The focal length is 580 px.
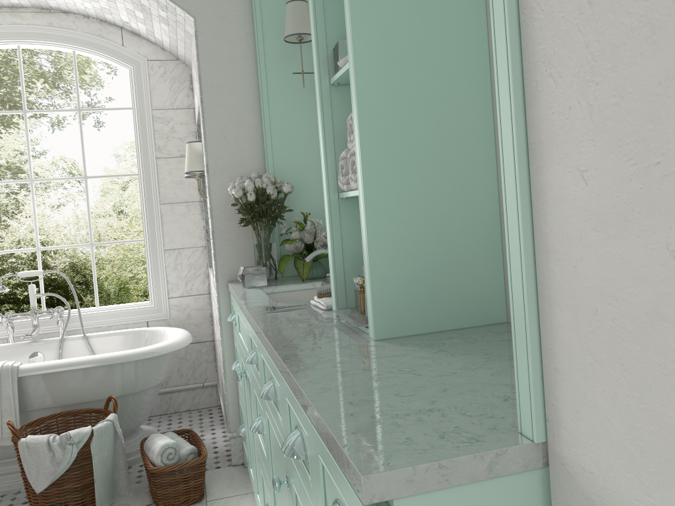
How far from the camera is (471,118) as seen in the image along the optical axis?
1790 millimetres

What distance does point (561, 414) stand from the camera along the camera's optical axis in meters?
0.89

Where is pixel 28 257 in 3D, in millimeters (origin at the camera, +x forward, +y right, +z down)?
(9028, -4784, 456)

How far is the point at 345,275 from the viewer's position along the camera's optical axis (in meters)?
2.16

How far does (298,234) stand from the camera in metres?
3.38

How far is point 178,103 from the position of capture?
15.3ft

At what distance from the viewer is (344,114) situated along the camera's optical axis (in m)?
2.15

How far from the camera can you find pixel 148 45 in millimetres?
4592

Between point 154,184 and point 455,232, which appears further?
point 154,184

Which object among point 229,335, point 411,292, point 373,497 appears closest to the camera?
point 373,497

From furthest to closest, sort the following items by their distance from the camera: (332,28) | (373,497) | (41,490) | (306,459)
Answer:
(41,490) → (332,28) → (306,459) → (373,497)

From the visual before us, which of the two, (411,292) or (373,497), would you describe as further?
(411,292)

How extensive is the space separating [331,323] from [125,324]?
3.07 metres

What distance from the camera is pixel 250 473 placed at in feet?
10.2

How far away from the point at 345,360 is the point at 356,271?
0.68m

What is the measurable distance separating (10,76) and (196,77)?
6622mm

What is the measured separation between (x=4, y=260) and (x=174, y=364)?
575 cm

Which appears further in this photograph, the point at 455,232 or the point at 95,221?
the point at 95,221

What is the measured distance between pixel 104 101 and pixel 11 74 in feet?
4.50

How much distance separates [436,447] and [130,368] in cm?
309

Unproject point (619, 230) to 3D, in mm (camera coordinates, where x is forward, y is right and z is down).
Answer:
(738, 357, 2)

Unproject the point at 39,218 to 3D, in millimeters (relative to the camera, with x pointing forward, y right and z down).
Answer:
(9062, -4618, -156)

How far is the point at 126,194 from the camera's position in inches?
369
